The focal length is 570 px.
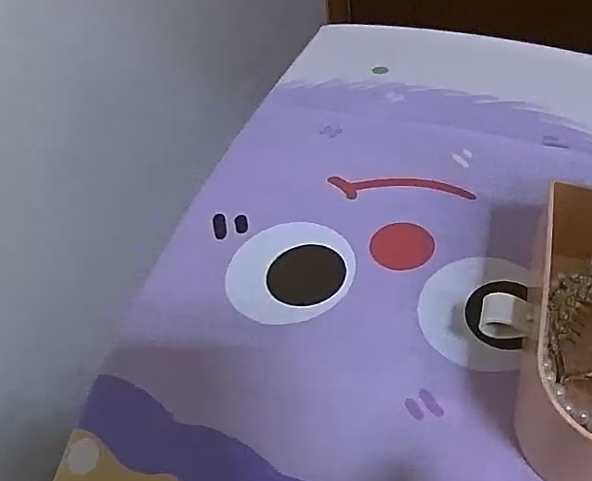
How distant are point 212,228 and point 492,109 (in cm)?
20.4

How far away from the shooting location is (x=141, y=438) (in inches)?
9.43

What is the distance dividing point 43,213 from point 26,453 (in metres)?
0.337

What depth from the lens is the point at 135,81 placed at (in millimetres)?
877

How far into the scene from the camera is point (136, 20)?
837 mm

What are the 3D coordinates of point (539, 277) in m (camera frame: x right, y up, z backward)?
(0.097, -0.013, -0.213)

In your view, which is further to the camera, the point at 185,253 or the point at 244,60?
the point at 244,60

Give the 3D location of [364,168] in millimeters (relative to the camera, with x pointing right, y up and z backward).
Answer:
(40, 43, -341)

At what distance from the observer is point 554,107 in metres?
0.371

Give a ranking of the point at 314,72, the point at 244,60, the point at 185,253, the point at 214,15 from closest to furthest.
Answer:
the point at 185,253 → the point at 314,72 → the point at 214,15 → the point at 244,60

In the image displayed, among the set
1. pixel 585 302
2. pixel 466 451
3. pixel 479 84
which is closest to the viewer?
pixel 466 451

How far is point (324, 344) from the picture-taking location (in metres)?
0.258

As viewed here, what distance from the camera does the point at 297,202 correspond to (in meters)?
0.329

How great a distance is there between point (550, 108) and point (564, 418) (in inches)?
10.82

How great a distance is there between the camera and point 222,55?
3.604 feet

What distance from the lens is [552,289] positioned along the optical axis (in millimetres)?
250

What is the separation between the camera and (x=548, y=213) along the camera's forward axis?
0.228m

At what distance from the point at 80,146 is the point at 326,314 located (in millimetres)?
648

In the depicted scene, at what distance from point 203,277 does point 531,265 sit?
169 millimetres

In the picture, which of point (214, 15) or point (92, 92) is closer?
point (92, 92)

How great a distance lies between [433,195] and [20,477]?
2.408ft

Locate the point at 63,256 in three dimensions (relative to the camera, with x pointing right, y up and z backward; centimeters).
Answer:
(-34.7, -0.8, -79.7)

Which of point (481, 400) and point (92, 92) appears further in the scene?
point (92, 92)
